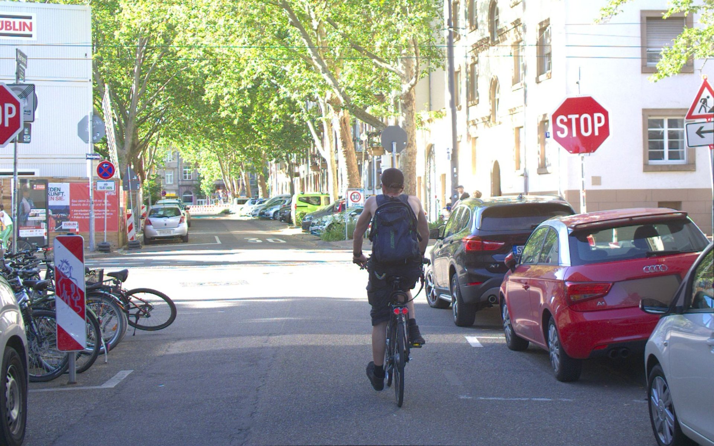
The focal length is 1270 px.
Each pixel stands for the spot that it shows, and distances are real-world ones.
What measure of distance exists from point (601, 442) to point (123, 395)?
4.27 meters

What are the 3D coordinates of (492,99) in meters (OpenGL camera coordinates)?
(5.75, 4.92, -52.96)

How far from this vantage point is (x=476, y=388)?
35.0 ft

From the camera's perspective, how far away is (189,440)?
8261 mm

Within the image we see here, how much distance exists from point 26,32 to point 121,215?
7484 millimetres

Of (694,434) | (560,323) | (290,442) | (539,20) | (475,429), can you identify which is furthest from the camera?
(539,20)

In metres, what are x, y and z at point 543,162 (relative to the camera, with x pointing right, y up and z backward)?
(6.74, 1.99, -45.51)

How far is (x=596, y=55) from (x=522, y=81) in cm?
703

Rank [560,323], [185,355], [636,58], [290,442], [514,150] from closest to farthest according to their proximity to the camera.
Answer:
1. [290,442]
2. [560,323]
3. [185,355]
4. [636,58]
5. [514,150]

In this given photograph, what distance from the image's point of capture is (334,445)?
8035mm

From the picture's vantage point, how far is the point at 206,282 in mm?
25255

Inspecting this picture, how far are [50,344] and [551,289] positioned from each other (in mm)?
4517

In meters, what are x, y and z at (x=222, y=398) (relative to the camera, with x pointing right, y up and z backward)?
(-1.03, -1.39, -9.95)

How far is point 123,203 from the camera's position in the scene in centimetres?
4532

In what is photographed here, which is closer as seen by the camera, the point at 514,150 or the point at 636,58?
the point at 636,58

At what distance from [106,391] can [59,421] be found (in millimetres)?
1340

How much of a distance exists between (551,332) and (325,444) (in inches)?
158

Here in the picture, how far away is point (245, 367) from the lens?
38.3 ft

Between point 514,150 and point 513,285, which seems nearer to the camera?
point 513,285

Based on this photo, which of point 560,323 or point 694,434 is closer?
point 694,434

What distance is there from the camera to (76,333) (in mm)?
11143

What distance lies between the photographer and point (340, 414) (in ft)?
30.0

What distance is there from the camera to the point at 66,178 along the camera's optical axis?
147 feet
